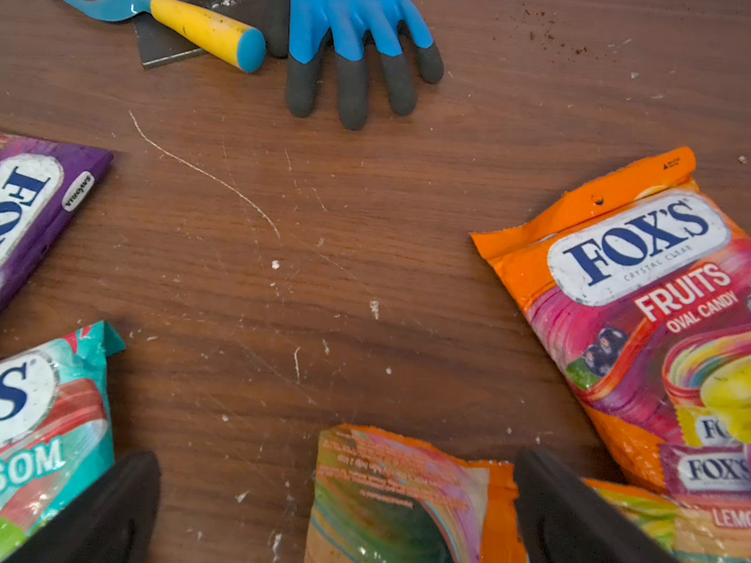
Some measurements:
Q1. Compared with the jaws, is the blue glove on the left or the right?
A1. It's right for the blue glove.

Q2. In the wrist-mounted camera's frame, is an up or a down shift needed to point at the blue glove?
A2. It has to go up to point at the blue glove.

